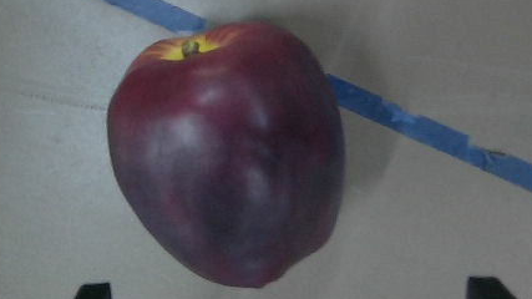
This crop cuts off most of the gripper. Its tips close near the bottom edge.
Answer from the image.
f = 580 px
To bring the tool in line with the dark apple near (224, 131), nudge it left.
